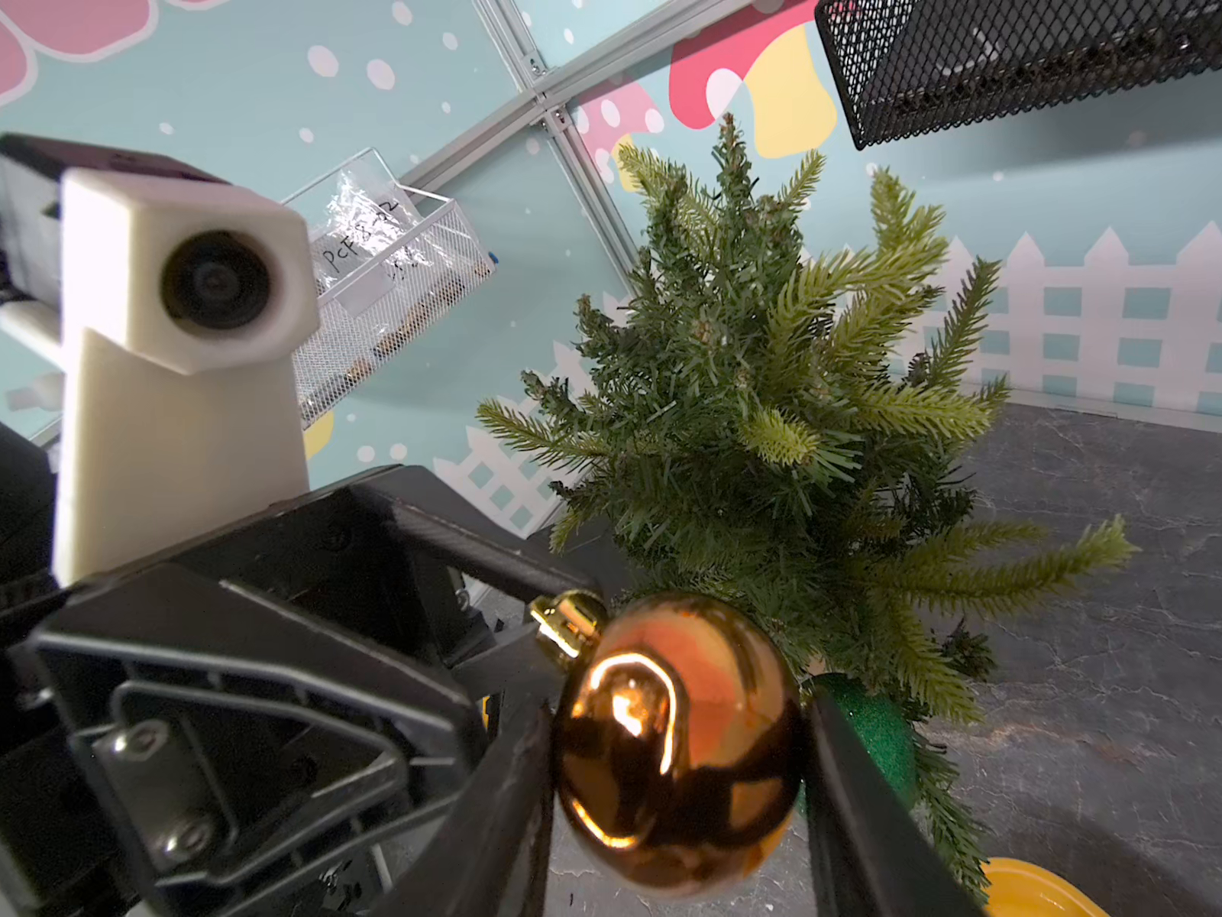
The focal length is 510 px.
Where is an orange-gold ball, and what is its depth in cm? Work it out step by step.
Position in the image: (677, 746)
Edges: (555, 753), (801, 731)
Size in pixels = sqrt((801 - 555)^2 + (753 - 731)^2) = 247 px
Real size ≈ 3.9 cm
Depth = focal length * real size / size in pixels = 510 * 3.9 / 247 = 8.1 cm
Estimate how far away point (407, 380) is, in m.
0.678
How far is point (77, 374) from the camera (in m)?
0.100
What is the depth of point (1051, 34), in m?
0.236
